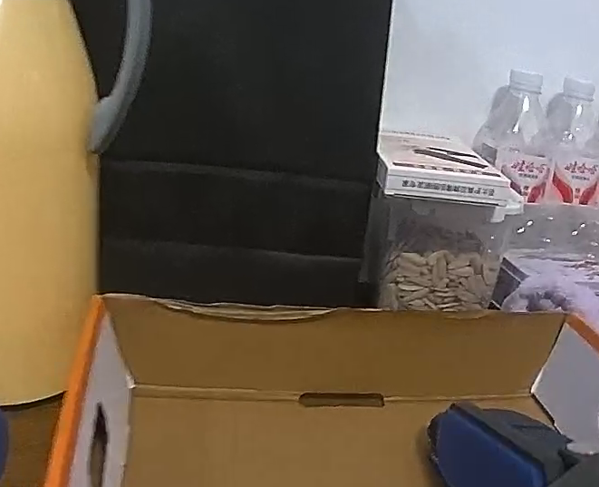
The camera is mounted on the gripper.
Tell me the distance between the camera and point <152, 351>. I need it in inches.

about 16.5 inches

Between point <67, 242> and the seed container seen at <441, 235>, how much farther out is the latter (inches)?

about 5.9 inches

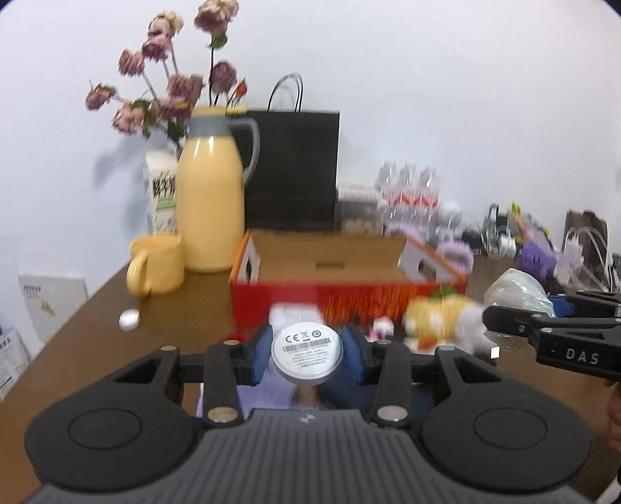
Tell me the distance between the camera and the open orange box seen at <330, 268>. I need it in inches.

about 22.9 inches

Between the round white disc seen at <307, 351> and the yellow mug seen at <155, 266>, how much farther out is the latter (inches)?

about 11.3 inches

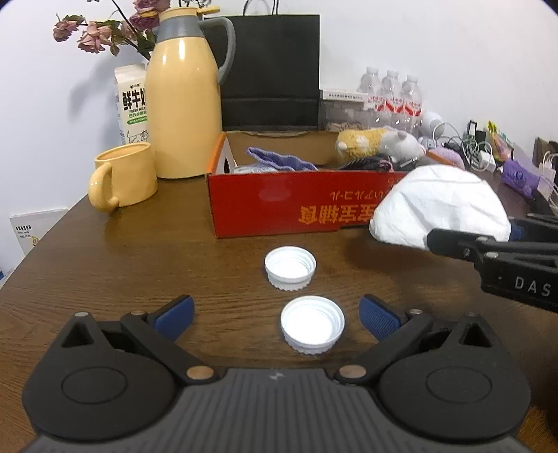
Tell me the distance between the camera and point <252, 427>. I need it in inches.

about 1.6 inches

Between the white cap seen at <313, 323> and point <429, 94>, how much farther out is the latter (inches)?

about 17.5 inches

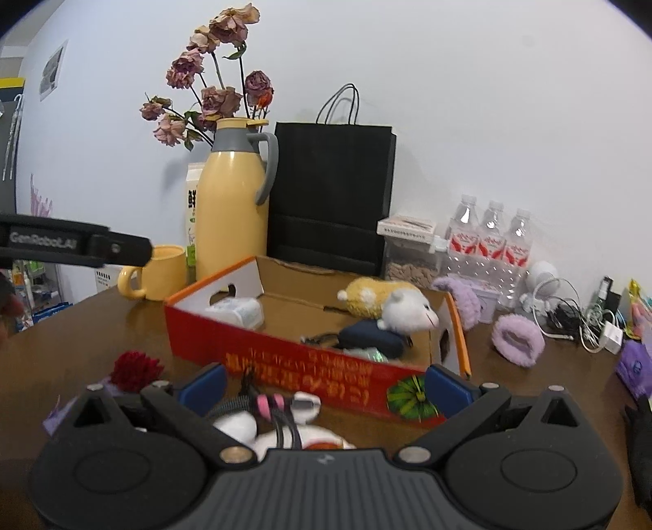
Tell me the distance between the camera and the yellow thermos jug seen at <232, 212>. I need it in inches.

about 19.6 inches

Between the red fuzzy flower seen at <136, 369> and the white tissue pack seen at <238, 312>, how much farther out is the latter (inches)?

about 4.1 inches

